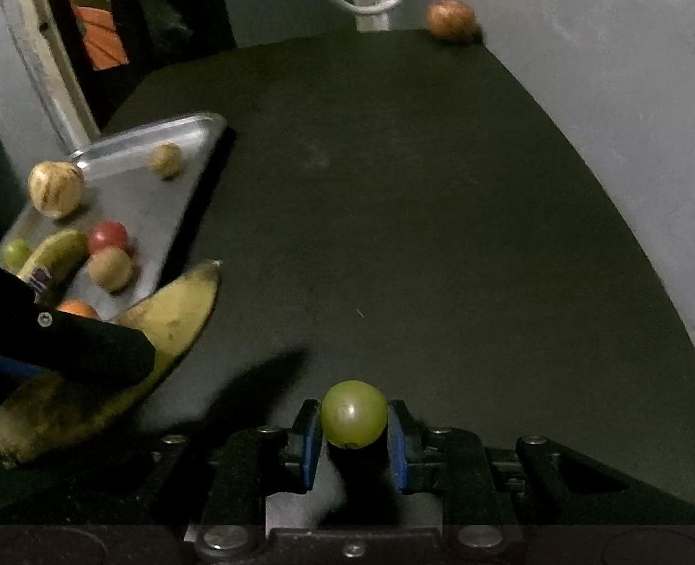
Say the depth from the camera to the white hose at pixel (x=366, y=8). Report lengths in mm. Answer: 652 mm
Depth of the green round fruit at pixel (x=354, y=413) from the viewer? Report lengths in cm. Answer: 14 cm
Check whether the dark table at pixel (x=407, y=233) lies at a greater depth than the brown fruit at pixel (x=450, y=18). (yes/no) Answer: no
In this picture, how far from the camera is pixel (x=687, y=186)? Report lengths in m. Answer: 0.18 m
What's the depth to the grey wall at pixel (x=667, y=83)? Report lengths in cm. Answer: 18 cm
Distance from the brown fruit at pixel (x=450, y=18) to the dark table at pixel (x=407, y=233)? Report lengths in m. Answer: 0.37 m
